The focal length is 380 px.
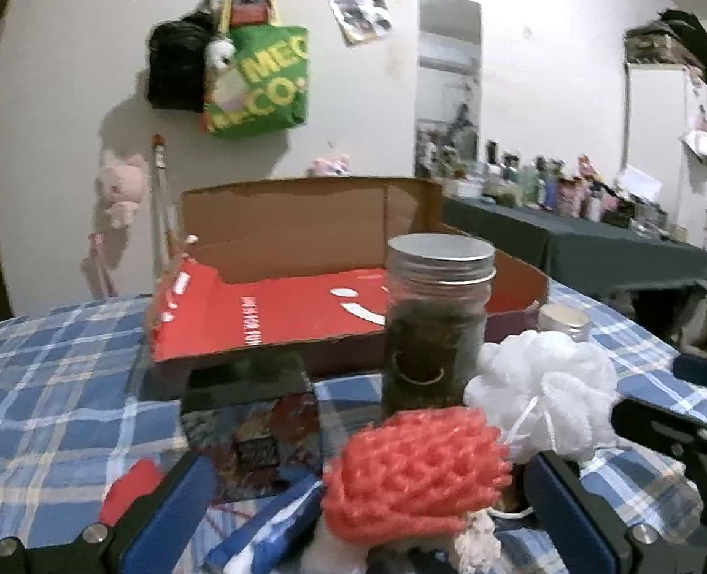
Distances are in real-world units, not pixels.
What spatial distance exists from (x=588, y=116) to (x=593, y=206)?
0.675 meters

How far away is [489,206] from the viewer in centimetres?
124.0

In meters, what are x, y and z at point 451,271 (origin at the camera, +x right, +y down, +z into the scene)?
(0.045, -0.008, 0.171)

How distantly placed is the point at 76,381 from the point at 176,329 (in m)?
0.115

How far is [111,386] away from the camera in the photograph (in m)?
0.271

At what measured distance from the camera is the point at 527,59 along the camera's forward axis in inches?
54.32

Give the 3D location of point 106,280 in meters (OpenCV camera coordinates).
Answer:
(-0.914, -0.060, 1.185)

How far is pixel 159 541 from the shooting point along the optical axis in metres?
0.065

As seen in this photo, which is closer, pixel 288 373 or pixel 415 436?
pixel 415 436

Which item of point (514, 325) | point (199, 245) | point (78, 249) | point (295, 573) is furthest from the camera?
point (78, 249)

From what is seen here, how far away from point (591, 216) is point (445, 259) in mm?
1488

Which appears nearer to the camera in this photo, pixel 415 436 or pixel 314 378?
pixel 415 436

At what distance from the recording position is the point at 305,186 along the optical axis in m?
0.495

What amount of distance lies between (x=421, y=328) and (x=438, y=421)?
5.2 cm

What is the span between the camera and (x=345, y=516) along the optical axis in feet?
0.386

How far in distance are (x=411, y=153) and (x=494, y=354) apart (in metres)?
1.354

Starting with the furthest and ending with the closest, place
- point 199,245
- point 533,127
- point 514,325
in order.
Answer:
1. point 533,127
2. point 199,245
3. point 514,325

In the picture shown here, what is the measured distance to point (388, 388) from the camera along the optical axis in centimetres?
21.0

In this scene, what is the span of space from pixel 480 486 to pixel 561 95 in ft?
6.438

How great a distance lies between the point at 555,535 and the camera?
0.235 feet

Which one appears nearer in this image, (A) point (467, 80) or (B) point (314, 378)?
(B) point (314, 378)

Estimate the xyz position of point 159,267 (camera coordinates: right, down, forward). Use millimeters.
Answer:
(-732, -95, 1293)

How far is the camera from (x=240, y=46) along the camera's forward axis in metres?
0.963
